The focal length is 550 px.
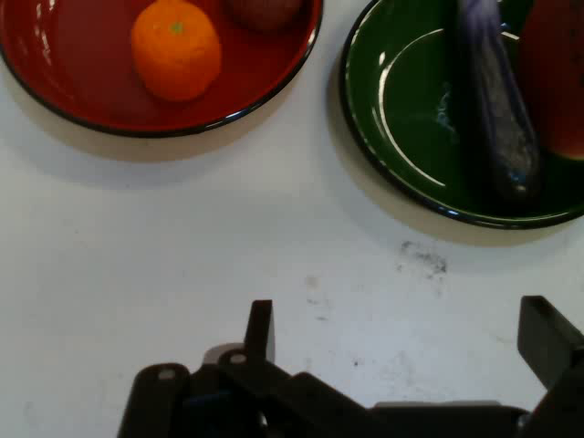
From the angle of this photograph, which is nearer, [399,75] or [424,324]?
[424,324]

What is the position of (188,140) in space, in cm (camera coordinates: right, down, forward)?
(-7.9, -6.0, 42.0)

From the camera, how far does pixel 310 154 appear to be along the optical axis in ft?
1.374

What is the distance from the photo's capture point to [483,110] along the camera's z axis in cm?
39.3

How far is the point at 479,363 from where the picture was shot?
0.366 m

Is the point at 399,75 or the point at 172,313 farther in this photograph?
the point at 399,75

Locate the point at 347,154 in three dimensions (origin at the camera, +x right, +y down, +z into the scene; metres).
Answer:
(0.042, -0.049, 0.420)

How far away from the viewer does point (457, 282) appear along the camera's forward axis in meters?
0.386

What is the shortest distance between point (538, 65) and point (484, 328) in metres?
0.196

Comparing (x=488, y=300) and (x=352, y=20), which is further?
(x=352, y=20)

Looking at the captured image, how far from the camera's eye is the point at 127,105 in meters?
0.424

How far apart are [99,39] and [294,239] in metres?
0.228

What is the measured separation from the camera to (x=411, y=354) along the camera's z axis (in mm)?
367

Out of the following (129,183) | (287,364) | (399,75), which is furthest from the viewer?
(399,75)

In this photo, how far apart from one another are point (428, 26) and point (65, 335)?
1.192 feet

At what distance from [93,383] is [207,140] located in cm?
18.8

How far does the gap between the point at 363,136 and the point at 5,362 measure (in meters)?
0.280

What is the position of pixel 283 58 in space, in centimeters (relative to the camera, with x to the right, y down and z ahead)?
(-0.7, -12.6, 43.5)

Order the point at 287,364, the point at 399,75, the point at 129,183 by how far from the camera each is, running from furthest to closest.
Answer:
the point at 399,75 → the point at 129,183 → the point at 287,364

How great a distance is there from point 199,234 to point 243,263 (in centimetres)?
3.8

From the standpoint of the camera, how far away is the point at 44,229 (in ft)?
1.280

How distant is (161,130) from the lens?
38.0cm

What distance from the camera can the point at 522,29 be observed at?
424mm
